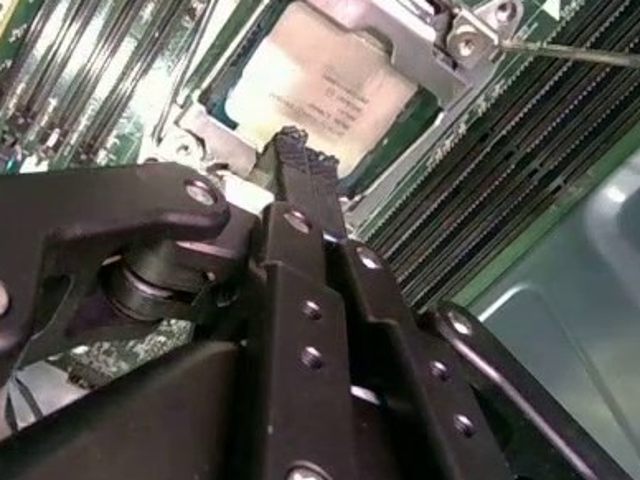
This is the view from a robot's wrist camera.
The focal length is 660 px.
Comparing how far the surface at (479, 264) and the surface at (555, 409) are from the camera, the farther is the surface at (479, 264).
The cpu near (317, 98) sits 18 centimeters from the camera.
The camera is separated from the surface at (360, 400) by 10 centimeters.
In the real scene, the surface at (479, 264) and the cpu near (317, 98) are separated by 8 centimeters, point to point.
